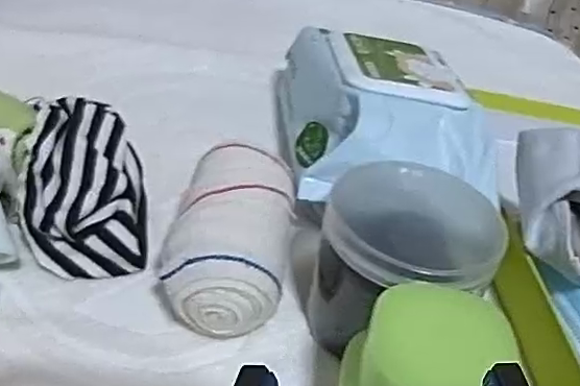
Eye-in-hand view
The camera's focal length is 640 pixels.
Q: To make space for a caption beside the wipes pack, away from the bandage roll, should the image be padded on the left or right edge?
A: right
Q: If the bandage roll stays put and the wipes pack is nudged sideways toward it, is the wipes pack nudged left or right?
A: left
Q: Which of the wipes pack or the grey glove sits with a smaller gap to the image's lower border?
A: the grey glove
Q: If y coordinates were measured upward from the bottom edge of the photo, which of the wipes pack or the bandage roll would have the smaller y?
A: the bandage roll
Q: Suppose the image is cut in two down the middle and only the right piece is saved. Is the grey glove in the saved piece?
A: yes
